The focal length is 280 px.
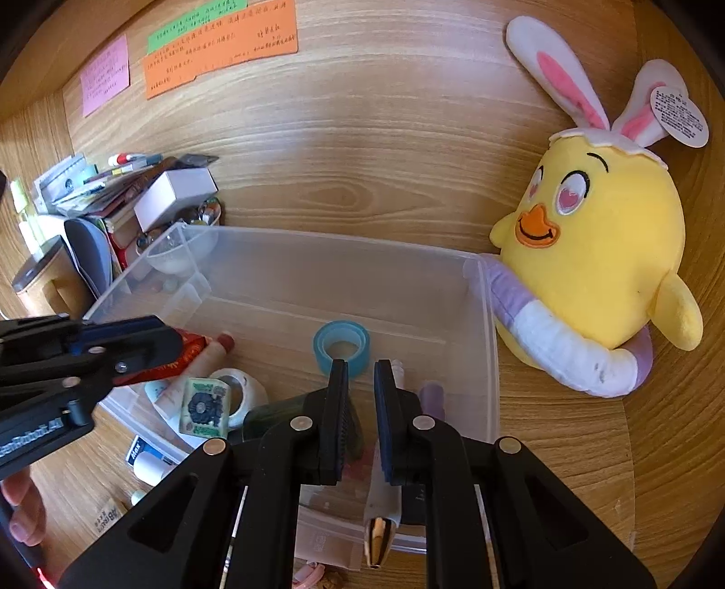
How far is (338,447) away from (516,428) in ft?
0.479

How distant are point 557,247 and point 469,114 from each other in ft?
0.464

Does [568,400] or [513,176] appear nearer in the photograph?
[568,400]

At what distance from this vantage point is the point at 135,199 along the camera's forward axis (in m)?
0.218

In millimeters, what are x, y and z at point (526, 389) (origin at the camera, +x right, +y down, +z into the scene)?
(125, 66, 173)

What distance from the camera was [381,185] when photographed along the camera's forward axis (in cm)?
24.8

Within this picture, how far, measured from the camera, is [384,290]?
203 mm

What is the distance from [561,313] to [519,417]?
0.274 ft

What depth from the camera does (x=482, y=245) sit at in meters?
0.264

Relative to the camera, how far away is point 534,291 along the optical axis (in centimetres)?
13.4

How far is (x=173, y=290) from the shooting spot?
0.218m

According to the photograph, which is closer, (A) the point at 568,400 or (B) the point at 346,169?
(A) the point at 568,400

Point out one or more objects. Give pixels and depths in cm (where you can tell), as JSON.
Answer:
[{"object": "small green card", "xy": [204, 408], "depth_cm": 13.4}, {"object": "clear plastic bin", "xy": [492, 345]}, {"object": "blue tape roll", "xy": [341, 347], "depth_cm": 19.4}]

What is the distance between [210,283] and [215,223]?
0.065 meters

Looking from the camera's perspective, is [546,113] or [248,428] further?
[546,113]

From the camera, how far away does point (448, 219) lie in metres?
0.257

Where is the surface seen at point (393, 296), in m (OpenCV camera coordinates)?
(0.026, -0.003, 0.205)

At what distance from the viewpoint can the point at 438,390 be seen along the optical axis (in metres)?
0.162
